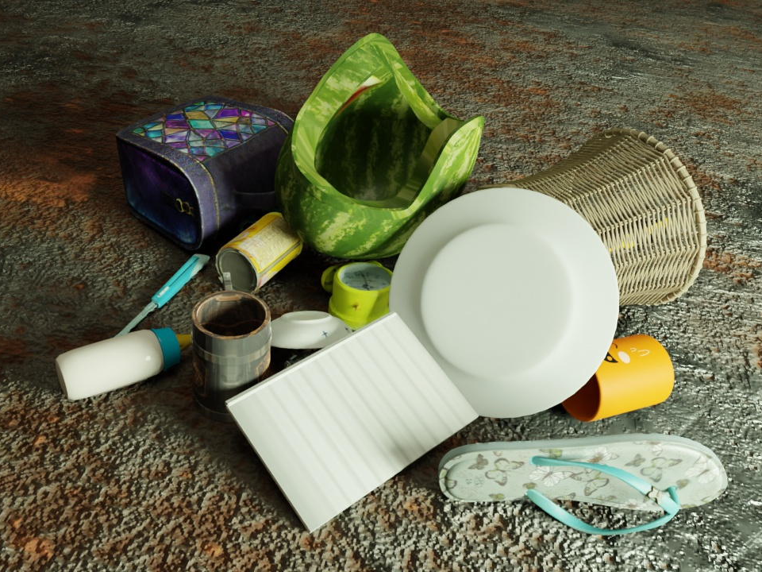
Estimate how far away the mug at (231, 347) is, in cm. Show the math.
Opposite edges: (231, 290), (231, 421)
Physical span: about 13.3 cm
Span in the image = 421 - 290 = 131 px
Focal length: about 730 px
Depth = focal length * physical span / span in the image = 730 * 13.3 / 131 = 74.1 cm
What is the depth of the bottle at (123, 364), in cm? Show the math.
Opposite edges: (58, 379), (191, 341)
Physical span: about 14.1 cm
Span in the image = sqrt((191 - 58)^2 + (379 - 341)^2) = 138 px
Depth = focal length * physical span / span in the image = 730 * 14.1 / 138 = 74.6 cm
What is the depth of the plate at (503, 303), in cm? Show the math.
Opposite edges: (437, 210), (586, 384)
Physical span: about 23.9 cm
Span in the image = sqrt((586 - 437)^2 + (384 - 210)^2) = 229 px
Depth = focal length * physical span / span in the image = 730 * 23.9 / 229 = 76.2 cm
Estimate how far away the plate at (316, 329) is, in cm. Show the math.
Opposite edges: (271, 329), (351, 329)
Physical span: about 8.8 cm
Span in the image = 351 - 271 = 80 px
Depth = focal length * physical span / span in the image = 730 * 8.8 / 80 = 80.3 cm
